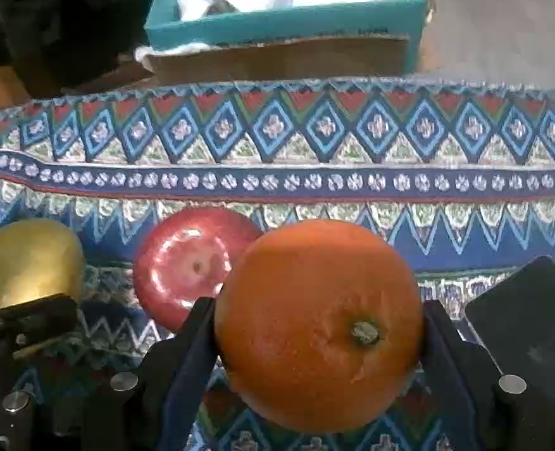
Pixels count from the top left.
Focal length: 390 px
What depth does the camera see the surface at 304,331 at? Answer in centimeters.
9.0 centimeters

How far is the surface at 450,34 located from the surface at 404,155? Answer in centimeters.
95.4 centimeters

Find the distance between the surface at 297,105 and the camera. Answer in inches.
10.7 inches

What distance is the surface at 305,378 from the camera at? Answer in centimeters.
8.8 centimeters

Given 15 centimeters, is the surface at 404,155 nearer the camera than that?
nope

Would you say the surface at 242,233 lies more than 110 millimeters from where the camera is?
yep

